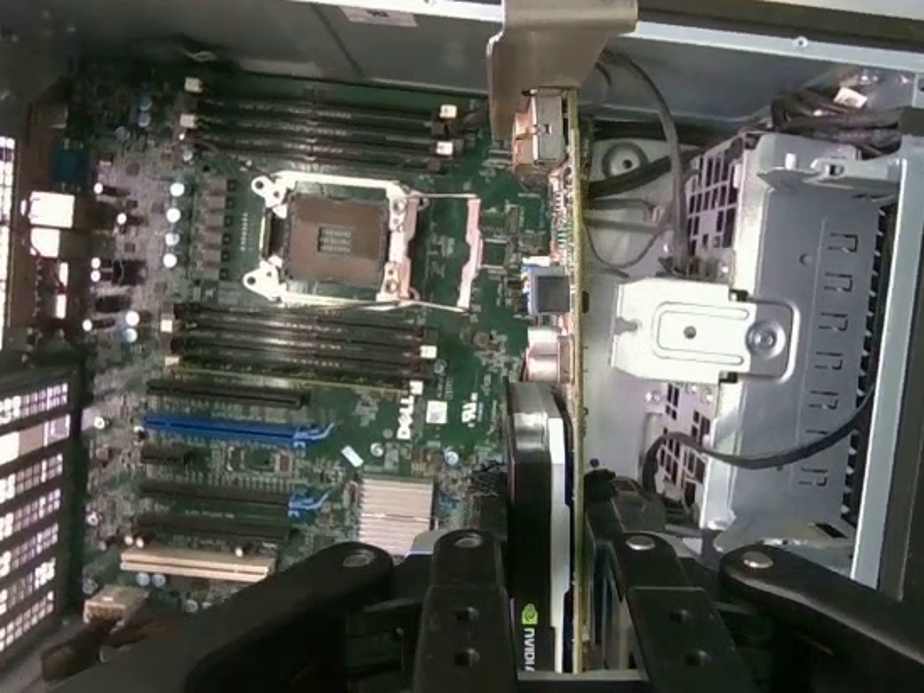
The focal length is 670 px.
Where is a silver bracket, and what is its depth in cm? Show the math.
Position in the image: (682, 329)
Edge pixels: (616, 324), (789, 342)
Size in the image = √((789 − 616)² + (342 − 324)²) = 174 px
Actual size ≈ 8.4 cm
Depth = focal length × actual size / size in the image = 670 × 8.4 / 174 = 32.3 cm
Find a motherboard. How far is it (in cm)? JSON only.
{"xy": [314, 279], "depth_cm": 38.7}
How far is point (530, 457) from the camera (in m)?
0.136
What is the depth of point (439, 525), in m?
0.395
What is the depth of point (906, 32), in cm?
24.4
